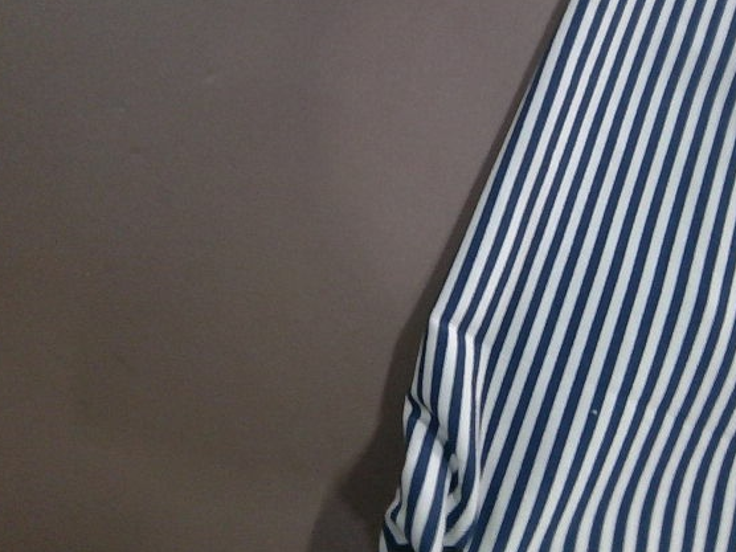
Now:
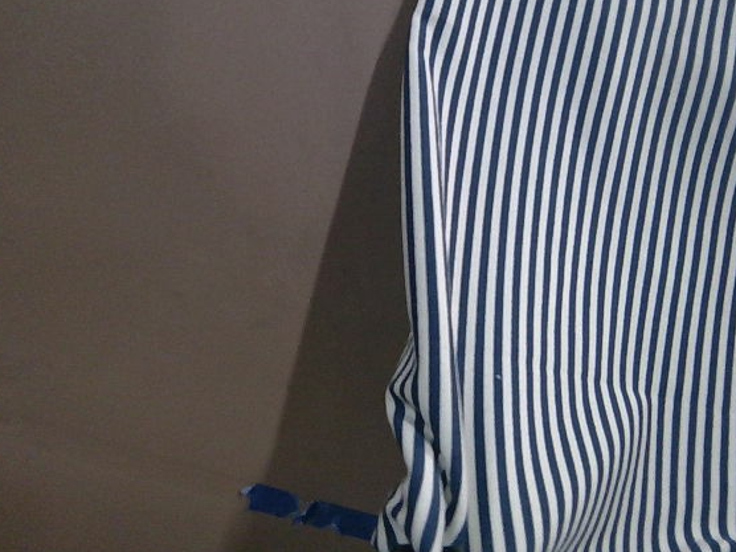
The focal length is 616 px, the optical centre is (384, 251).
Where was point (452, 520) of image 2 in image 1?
moved
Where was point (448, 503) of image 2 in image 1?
moved
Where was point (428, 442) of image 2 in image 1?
moved
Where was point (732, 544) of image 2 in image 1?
out of view
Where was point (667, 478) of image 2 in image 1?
out of view
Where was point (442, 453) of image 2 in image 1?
moved
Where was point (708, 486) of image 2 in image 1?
out of view
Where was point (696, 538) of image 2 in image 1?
out of view
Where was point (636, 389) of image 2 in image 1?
out of view
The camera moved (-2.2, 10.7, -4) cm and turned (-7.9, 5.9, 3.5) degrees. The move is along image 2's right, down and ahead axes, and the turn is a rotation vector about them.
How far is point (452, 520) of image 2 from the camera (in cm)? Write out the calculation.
Match in image 1: it moved, so can't triangulate
Depth ≈ 16.6 cm
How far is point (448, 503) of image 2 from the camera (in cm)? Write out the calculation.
Match in image 1: it moved, so can't triangulate
Depth ≈ 16.7 cm
